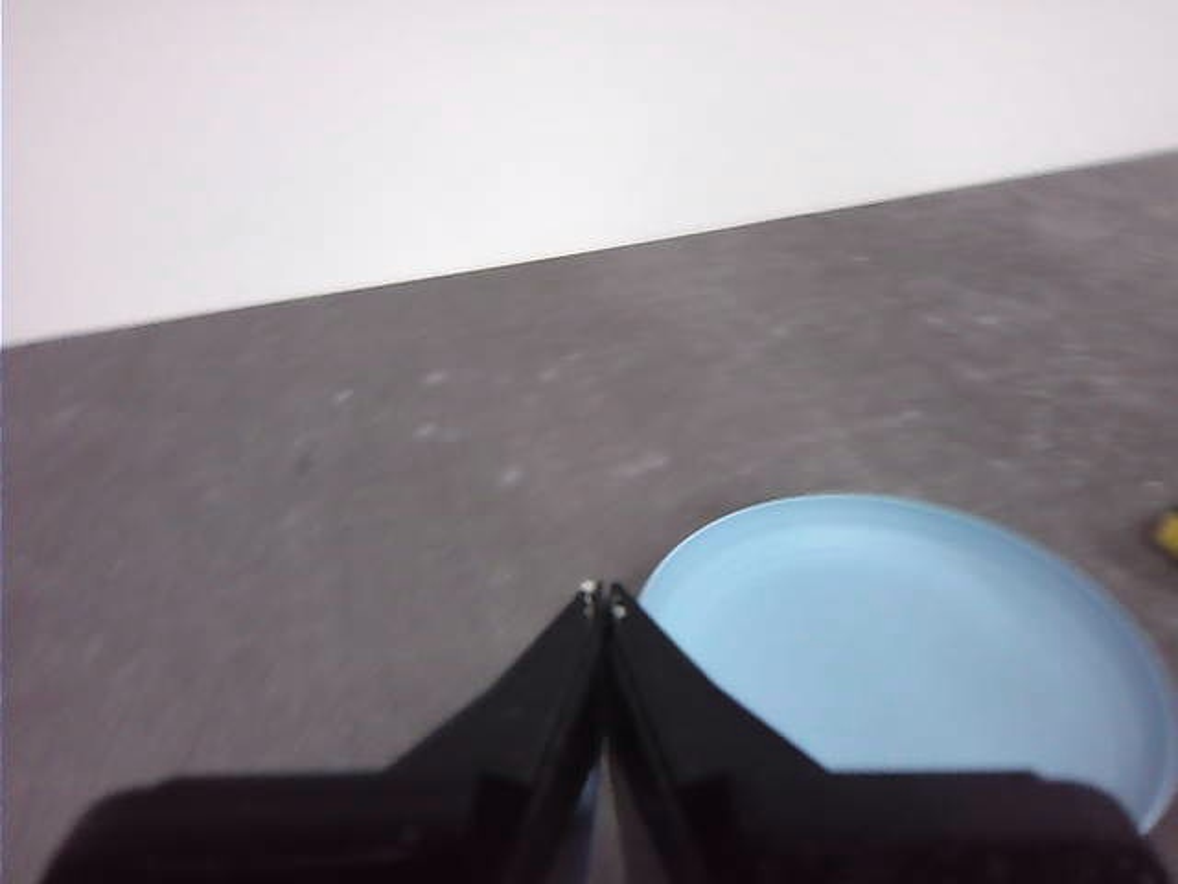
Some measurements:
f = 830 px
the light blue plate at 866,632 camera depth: 37 centimetres
